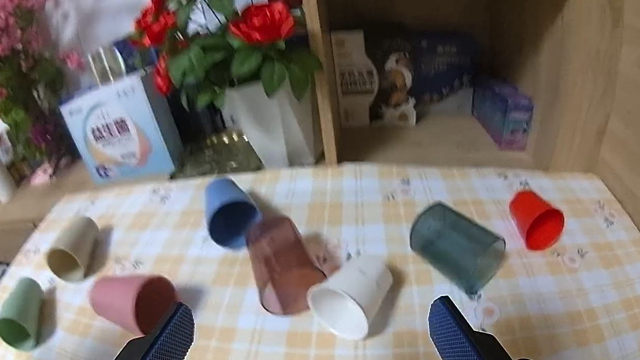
[INFO] nearest pick (the beige cup at (x=67, y=256), the green cup at (x=460, y=247)): The green cup.
[INFO] depth at the white cup at (x=371, y=282): 28 centimetres.
[INFO] lens-to-pink cup at (x=110, y=298) distance: 29 centimetres.
[INFO] the white cup at (x=371, y=282) long side: 8 centimetres.
